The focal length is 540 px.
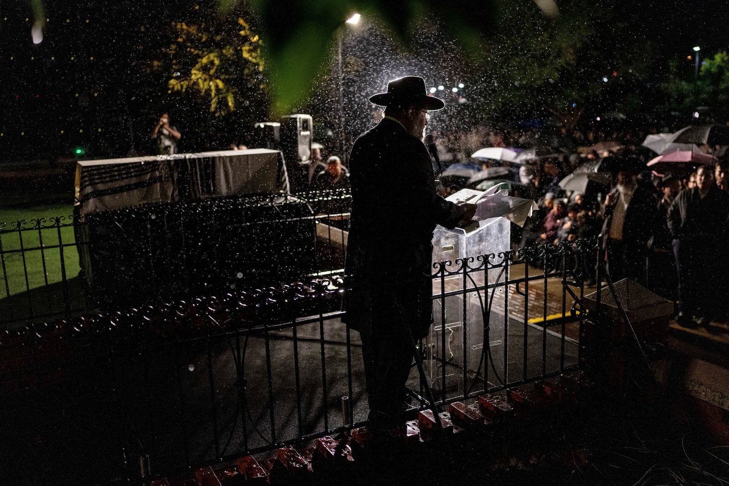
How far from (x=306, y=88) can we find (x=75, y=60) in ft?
40.3

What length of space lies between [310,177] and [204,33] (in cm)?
399

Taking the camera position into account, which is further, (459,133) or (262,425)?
(459,133)

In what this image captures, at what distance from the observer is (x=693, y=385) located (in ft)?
12.8

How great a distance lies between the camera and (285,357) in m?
5.40

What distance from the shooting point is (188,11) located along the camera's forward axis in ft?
40.8

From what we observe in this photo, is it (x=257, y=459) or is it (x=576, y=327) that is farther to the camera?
(x=576, y=327)

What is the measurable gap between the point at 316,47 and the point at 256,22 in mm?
1591

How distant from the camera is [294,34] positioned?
1276 centimetres

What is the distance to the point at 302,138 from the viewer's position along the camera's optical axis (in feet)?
39.8

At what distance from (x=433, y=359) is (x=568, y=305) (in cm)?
328

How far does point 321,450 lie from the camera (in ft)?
10.9

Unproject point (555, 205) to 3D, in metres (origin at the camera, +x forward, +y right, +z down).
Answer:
(9.23, 3.30, -0.65)

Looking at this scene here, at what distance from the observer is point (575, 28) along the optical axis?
1862 centimetres

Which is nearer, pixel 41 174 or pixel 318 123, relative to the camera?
pixel 318 123

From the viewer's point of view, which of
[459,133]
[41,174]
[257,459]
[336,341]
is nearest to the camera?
[257,459]

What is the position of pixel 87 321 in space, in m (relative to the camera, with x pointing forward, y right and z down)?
(5.17, -2.67, 0.76)

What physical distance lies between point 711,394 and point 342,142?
10399 mm

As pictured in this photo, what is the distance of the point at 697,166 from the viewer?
1047cm

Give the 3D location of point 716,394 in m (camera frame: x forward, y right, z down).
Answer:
(3.73, 2.45, 1.06)

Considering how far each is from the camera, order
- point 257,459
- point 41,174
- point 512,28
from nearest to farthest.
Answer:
point 257,459
point 512,28
point 41,174

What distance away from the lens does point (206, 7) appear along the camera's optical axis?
40.3 ft

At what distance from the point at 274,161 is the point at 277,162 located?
0.11 metres
